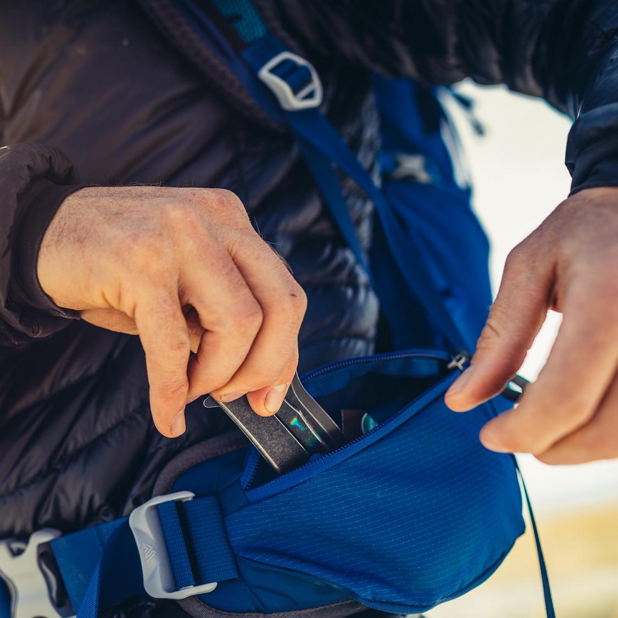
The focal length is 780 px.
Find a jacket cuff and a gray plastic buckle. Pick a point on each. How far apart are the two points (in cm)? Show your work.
Jacket cuff: pixel (31, 243), depth ≈ 36.5 cm
Gray plastic buckle: pixel (159, 550), depth ≈ 41.6 cm
Gap in the image plane ≈ 16.8 cm
Depth gap = 41.6 - 36.5 = 5.1 cm
Total distance = √(gap in the image plane² + depth gap²) = √(16.8² + 5.1²) = 17.6 cm
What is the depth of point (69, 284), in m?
0.354
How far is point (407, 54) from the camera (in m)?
0.573
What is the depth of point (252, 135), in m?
0.539
